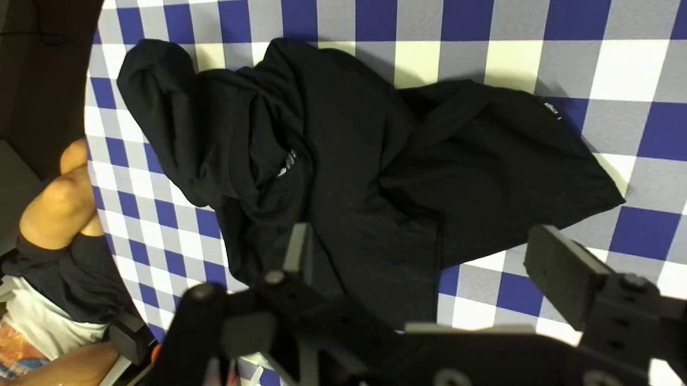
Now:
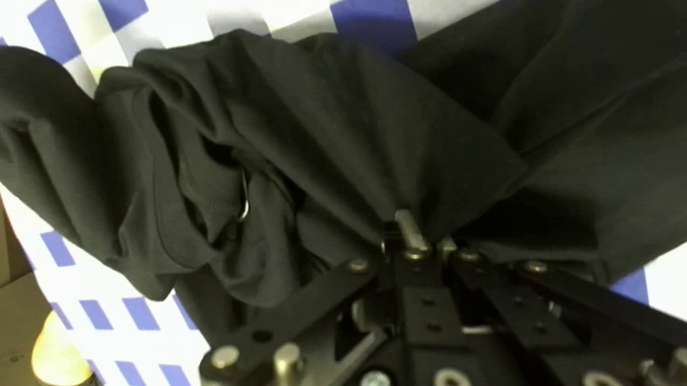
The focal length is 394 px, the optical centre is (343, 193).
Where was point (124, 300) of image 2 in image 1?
[156, 201]
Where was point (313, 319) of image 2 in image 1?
on the gripper
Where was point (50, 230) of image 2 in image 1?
[117, 139]
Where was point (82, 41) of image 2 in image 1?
[198, 38]
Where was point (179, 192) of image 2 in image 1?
[248, 153]
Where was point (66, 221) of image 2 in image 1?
[171, 152]
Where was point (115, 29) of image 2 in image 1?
[224, 41]
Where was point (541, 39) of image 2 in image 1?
[444, 145]
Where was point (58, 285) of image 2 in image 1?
[107, 176]
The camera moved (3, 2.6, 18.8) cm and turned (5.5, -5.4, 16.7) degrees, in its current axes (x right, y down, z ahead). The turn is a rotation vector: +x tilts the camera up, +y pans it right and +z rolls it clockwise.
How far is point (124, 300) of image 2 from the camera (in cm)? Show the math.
Match in image 1: (156, 201)
Lens distortion: small
Corrected for the turn = (156, 201) rotated by (-5.5, 5.4, -16.7) degrees = (212, 284)
Disparity in x = 212 − 124 = 88 px
Pixels from centre = 212 − 343 = -131 px
Depth = (focal length × move right − pixels from centre × move ahead) ÷ disparity = (394 × 3 − (-131) × 18.8) ÷ 88 = (1182 − (-2462.8)) ÷ 88 = 3644.8 ÷ 88 = 41.4 cm
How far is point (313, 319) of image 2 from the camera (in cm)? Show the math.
Match in image 1: it moves with the camera, so can't triangulate
Estimated depth ≈ 9.6 cm
